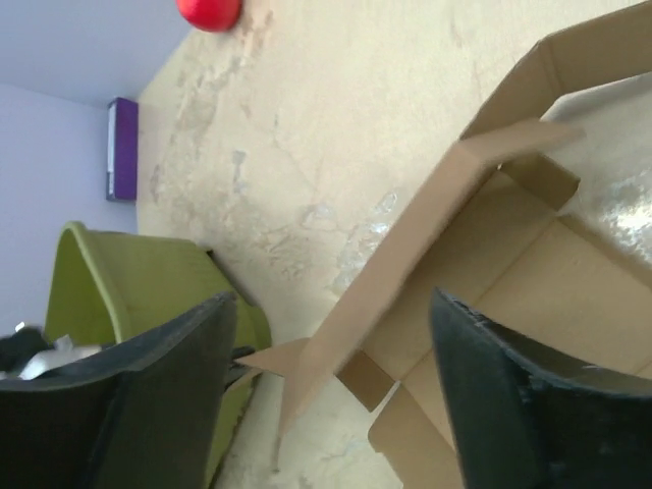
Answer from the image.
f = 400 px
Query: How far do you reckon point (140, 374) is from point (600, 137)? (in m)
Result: It comes to 0.272 m.
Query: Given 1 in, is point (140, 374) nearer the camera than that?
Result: no
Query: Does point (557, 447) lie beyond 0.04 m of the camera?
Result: yes
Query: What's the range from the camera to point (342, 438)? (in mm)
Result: Somewhere near 381 mm.
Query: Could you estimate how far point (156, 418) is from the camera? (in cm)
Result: 8.4 cm.
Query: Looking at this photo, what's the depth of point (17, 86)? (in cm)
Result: 67.5 cm, roughly.
